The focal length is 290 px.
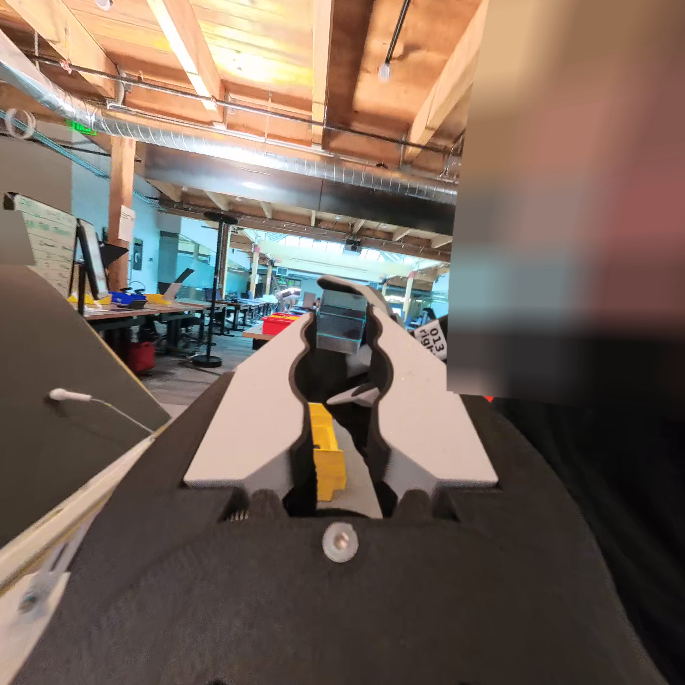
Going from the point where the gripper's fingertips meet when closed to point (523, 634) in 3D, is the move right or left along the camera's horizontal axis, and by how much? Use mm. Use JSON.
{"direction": "right", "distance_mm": 25}

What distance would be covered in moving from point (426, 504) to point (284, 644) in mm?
32

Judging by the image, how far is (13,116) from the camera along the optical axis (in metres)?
3.67

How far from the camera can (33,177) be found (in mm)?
4923

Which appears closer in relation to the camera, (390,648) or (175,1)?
(390,648)

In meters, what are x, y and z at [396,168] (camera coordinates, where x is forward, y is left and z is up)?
(4.167, -0.789, 2.527)

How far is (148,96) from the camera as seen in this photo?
357.5 centimetres

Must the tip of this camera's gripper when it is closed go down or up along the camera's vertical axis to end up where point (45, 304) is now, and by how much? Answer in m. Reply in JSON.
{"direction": "up", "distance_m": 0.026}

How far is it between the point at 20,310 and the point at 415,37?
3.66 metres

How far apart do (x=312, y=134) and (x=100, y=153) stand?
12.850ft

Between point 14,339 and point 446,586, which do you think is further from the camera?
point 14,339

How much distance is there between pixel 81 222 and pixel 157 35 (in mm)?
3262

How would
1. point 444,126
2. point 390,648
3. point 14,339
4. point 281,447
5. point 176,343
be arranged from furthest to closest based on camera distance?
point 176,343 > point 444,126 > point 14,339 > point 281,447 > point 390,648

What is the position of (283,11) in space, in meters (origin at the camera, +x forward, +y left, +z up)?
(2.475, 0.512, 2.847)

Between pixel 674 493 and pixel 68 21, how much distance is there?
16.424 feet

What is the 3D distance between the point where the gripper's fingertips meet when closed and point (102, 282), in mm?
1595

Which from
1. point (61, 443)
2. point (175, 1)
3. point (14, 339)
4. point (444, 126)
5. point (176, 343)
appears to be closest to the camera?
point (61, 443)

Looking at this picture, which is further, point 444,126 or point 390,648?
point 444,126

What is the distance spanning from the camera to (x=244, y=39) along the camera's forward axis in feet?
9.16

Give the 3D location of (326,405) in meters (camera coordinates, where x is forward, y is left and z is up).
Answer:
(0.276, 0.016, -0.061)

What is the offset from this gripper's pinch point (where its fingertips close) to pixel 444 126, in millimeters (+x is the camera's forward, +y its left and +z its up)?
(3458, -1275, 2702)

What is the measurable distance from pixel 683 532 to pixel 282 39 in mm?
4046

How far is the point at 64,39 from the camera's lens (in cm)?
275.0

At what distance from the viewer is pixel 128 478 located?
0.206 feet

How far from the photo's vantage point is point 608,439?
30.0 centimetres

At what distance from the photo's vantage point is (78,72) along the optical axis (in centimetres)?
324.8

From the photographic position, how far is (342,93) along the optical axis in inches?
131.31
